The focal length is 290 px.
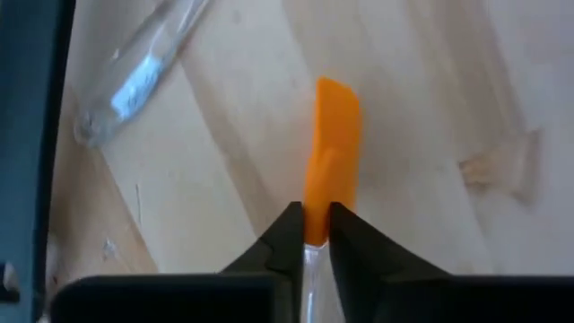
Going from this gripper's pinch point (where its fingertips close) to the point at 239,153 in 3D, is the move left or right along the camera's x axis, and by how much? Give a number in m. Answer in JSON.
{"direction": "left", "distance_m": 0.030}

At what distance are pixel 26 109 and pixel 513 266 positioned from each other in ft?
0.655

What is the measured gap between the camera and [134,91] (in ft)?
0.368

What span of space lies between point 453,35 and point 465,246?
9.0cm

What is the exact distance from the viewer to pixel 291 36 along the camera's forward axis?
0.117 metres

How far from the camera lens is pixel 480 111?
0.122 meters

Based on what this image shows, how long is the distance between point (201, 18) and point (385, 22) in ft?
0.243

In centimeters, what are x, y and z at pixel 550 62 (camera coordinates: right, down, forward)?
(11.1, -4.3, 12.2)

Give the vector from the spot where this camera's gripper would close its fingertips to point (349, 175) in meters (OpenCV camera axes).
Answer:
(0.014, -0.015, 0.006)

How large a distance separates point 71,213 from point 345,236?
0.111 meters

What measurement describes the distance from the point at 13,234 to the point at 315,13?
140 mm

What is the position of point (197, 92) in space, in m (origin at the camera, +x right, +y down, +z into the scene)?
(-0.037, -0.029, 0.116)

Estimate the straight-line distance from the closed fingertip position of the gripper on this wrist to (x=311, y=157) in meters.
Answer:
0.022

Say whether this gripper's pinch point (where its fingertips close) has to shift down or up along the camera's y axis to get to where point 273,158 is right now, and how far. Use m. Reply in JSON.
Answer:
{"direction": "up", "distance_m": 0.021}

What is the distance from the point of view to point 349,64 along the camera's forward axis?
0.388 ft

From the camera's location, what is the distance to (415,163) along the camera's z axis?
0.122m

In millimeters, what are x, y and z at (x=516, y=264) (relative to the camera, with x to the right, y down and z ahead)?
(100, 44, 127)

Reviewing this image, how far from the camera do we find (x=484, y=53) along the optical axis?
121 mm

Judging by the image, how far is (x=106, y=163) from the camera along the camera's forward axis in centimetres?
11.6

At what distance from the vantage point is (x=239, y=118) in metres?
0.118

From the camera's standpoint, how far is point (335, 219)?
0.091 meters

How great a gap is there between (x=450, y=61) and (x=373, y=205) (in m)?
0.068
